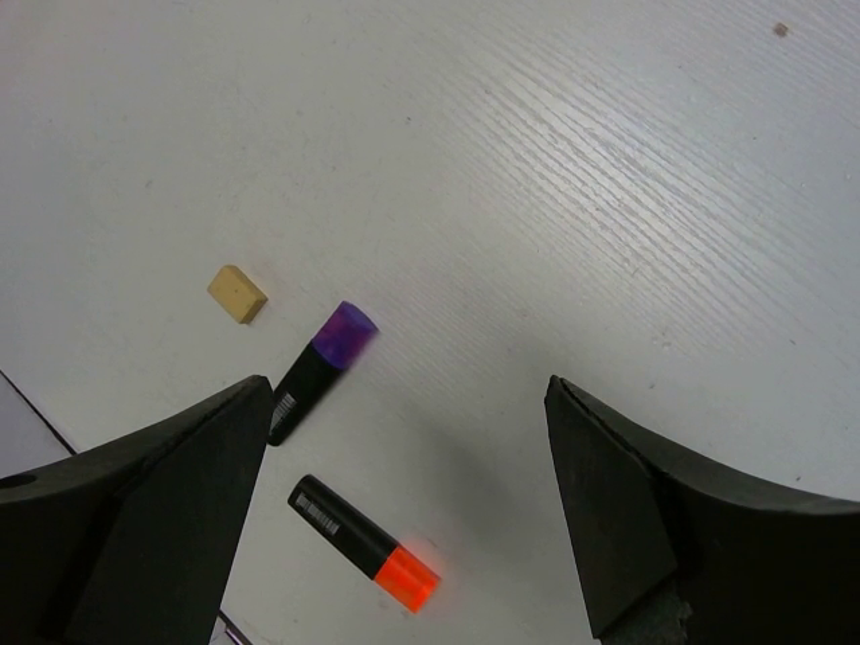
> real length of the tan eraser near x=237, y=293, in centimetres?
3.5 cm end to end.
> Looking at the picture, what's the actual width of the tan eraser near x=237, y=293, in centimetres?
It's about 2.5 cm across.
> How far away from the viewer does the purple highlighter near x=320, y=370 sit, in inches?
Around 12.3 in.
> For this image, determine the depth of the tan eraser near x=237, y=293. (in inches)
Roughly 12.9 in.
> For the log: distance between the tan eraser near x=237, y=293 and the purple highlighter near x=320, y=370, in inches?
They're about 2.9 in apart.
